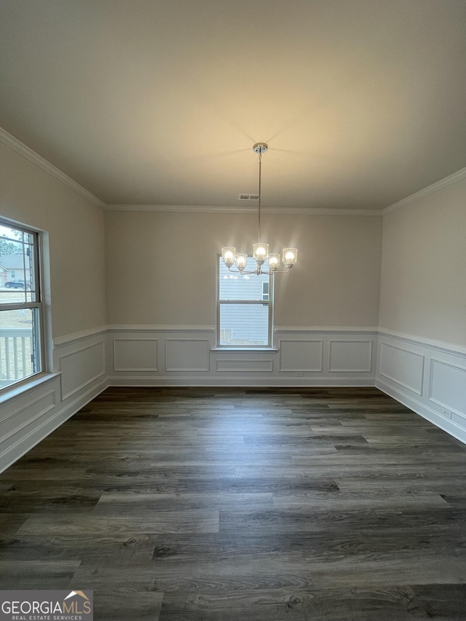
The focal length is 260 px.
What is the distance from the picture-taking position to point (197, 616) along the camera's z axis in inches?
47.6

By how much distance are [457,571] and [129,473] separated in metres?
2.21

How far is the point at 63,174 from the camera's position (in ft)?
9.55

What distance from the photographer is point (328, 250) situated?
161 inches

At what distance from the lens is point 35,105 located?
5.99 feet

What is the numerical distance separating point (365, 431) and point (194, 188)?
3.51 metres

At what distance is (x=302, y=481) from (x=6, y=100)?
3.53 metres

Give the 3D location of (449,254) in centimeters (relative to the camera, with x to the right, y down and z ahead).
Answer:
(245, -63, 291)

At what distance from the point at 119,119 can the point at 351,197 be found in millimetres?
2952

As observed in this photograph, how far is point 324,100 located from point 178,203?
2.56 meters

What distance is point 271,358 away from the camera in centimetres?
418

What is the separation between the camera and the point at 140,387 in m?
4.09

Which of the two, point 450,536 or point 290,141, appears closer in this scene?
point 450,536

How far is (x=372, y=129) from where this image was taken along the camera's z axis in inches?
80.0

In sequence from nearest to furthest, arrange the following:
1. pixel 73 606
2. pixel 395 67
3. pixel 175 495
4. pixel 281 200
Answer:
pixel 73 606 → pixel 395 67 → pixel 175 495 → pixel 281 200

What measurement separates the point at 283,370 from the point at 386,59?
3.64 m

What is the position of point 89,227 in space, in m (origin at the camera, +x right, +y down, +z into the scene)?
(-1.98, -1.15, 3.57)

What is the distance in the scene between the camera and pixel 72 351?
3.17 meters

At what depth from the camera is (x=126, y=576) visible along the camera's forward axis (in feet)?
4.48

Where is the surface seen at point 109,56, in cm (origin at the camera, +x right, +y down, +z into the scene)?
(-70, -143, 145)

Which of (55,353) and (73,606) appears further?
(55,353)

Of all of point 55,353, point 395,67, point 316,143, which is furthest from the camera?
point 55,353

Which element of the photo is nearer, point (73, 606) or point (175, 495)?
point (73, 606)
